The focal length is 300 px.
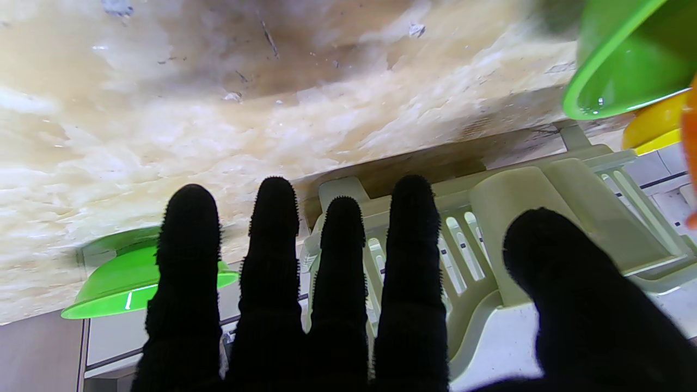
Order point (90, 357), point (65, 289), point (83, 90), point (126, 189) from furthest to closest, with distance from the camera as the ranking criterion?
point (90, 357), point (65, 289), point (126, 189), point (83, 90)

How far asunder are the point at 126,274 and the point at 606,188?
0.435 metres

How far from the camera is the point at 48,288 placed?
374 mm

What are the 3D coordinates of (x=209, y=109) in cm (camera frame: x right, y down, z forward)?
(-6.7, -4.5, 15.8)

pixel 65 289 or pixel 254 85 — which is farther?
pixel 65 289

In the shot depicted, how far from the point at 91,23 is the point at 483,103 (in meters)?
0.250

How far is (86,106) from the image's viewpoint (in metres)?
0.132

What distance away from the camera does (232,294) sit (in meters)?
0.581

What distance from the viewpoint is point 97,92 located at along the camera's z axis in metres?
0.127

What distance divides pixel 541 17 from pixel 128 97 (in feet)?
0.719

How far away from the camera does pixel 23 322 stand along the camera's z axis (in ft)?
1.705

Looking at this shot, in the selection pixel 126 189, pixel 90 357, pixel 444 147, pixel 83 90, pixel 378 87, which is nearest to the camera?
pixel 83 90

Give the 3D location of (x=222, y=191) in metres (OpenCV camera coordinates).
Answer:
(-0.097, -0.003, 0.255)

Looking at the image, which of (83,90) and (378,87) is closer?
(83,90)

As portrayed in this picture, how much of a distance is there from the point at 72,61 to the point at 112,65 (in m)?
0.013

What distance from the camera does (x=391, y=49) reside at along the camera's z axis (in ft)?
0.509

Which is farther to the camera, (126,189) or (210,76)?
(126,189)

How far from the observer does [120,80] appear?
0.126 m

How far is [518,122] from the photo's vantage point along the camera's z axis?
0.306 metres

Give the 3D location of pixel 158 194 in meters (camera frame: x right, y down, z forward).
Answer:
(-0.135, 0.000, 0.226)

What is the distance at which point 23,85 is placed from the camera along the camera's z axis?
0.373 feet

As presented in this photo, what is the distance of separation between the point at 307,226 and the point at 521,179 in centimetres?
28.7

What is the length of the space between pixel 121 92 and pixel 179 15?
0.049 meters
